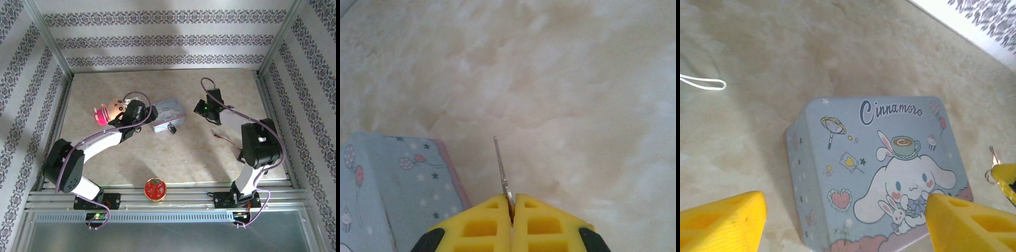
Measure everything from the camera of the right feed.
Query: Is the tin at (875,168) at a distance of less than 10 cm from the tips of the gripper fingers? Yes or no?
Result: yes
